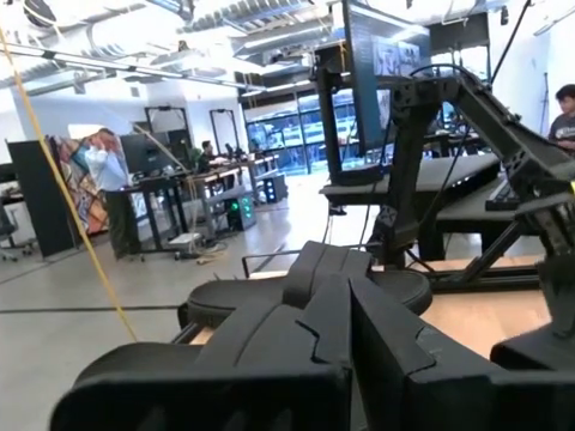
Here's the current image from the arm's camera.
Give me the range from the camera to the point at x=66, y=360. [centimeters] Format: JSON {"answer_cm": 260.4}
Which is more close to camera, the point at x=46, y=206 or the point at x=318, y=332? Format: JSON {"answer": "point at x=318, y=332"}
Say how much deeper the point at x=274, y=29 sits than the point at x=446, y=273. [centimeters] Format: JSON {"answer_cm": 480.0}
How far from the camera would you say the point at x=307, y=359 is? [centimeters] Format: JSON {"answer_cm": 6.1}
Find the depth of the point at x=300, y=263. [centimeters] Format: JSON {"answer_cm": 39.4}
